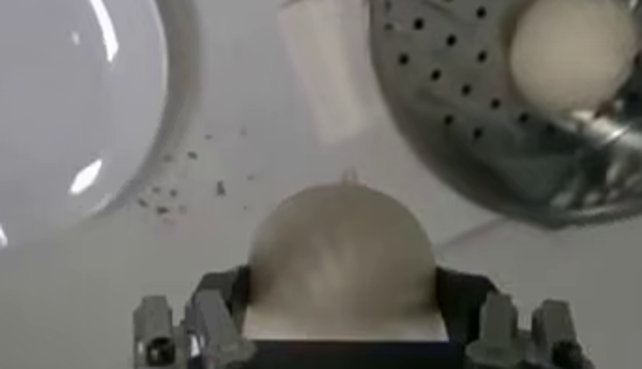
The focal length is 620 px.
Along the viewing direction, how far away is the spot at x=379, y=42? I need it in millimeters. It's roughly 368 millimeters from the lens.
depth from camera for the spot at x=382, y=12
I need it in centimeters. It's 36.0 centimeters away.
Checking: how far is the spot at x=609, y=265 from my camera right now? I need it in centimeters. 55.0 centimeters from the camera.
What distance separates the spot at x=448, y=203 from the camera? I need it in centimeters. Maybe 60.6 centimeters.
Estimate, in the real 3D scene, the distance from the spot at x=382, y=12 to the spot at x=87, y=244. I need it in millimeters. Roughly 337 millimeters in a straight line.
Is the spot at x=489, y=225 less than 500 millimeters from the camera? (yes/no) No.
